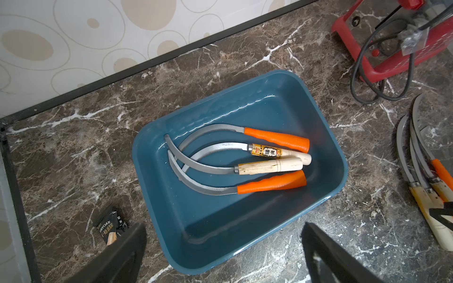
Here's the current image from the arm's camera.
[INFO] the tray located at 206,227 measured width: 35.1 cm
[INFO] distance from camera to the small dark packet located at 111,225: 29.2 cm
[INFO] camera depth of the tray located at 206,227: 31.7 cm
